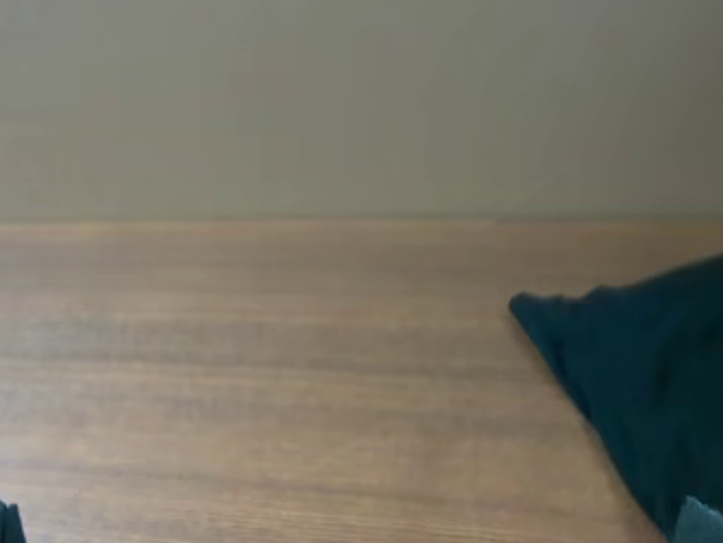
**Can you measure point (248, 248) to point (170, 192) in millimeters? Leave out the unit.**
116

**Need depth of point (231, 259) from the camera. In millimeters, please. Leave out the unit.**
582

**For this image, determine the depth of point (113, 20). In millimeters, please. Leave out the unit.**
584

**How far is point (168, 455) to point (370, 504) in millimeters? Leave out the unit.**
116

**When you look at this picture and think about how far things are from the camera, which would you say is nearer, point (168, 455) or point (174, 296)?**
point (168, 455)

